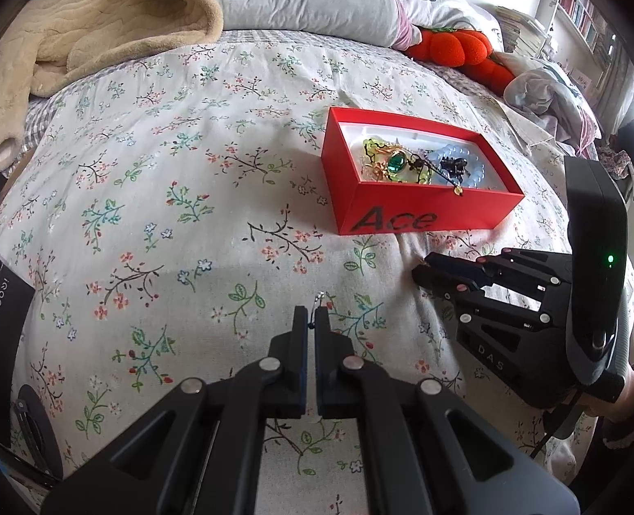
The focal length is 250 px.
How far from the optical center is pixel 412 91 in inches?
14.27

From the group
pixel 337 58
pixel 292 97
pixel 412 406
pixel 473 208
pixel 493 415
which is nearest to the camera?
pixel 412 406

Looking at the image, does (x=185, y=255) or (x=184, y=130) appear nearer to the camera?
(x=185, y=255)

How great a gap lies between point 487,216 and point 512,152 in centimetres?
34.4

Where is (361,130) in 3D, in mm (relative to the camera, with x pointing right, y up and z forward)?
(39, 109, 195)

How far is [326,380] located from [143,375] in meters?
0.110

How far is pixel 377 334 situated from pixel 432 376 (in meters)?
0.050

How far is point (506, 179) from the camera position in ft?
0.620

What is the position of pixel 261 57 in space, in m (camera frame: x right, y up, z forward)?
(-0.086, 0.317, 0.298)

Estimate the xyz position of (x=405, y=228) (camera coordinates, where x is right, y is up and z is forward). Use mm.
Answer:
(72, 23, 193)

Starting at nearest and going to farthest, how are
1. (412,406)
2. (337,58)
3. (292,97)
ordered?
(412,406), (292,97), (337,58)

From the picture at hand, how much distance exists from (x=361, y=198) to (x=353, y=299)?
0.064 m

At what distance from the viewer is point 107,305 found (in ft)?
0.387

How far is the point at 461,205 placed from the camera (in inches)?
6.77

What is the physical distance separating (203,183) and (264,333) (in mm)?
129

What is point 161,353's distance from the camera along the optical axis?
0.379 ft

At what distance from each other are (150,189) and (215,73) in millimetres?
255

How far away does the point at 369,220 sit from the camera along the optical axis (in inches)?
6.87

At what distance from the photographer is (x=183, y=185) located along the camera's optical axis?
0.178m

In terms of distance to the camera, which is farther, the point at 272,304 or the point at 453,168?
the point at 453,168

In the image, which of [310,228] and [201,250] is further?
[310,228]

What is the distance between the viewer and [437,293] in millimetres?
162

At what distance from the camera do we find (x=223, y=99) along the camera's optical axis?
28.2 centimetres
